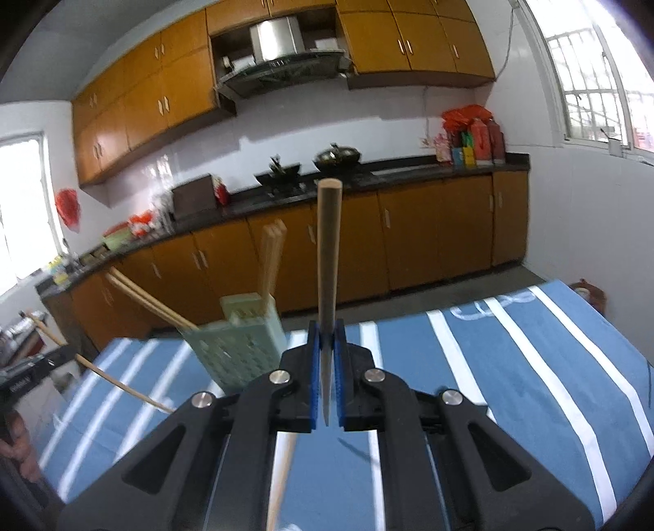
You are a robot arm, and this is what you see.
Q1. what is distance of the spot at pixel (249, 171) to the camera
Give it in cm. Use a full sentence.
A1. The camera sees the spot at pixel (249, 171) at a depth of 178.7cm.

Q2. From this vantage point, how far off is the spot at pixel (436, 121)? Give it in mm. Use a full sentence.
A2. The spot at pixel (436, 121) has a depth from the camera of 1639mm.

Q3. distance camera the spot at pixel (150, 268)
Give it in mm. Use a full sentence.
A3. The camera is separated from the spot at pixel (150, 268) by 1470mm.

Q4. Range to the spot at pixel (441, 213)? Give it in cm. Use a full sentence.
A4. In camera coordinates, the spot at pixel (441, 213) has a depth of 137.6cm.

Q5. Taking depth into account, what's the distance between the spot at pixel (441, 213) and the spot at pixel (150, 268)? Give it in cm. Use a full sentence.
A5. The segment joining the spot at pixel (441, 213) and the spot at pixel (150, 268) has a length of 196.8cm.

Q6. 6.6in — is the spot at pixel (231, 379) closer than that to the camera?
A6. no

